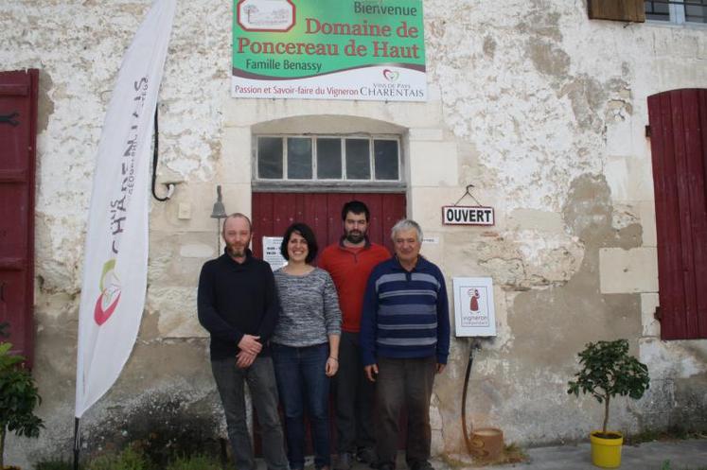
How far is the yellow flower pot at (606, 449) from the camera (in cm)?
469.5
